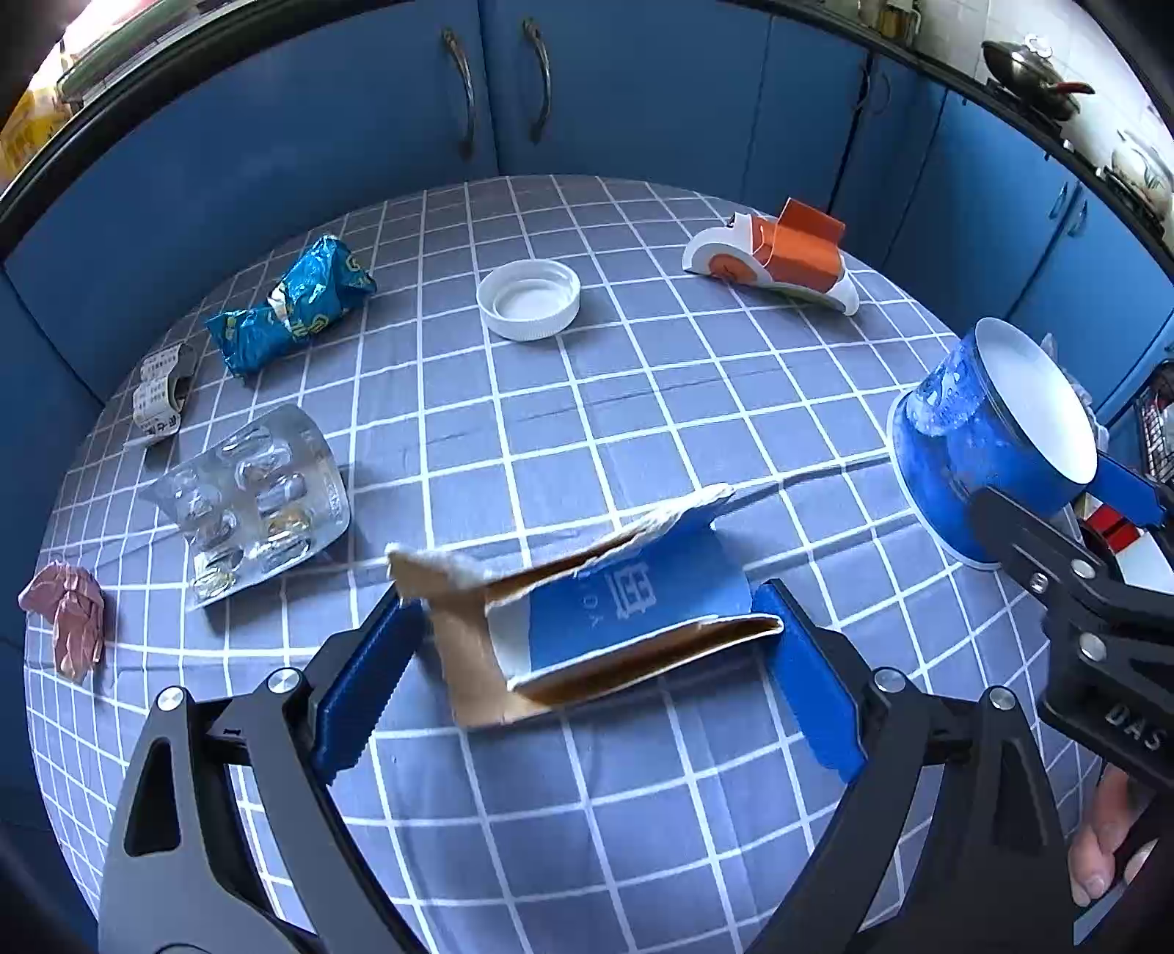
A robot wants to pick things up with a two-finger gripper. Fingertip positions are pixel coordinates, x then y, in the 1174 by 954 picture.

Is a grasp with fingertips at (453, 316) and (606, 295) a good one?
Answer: Yes

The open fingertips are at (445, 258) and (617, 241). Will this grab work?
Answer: No

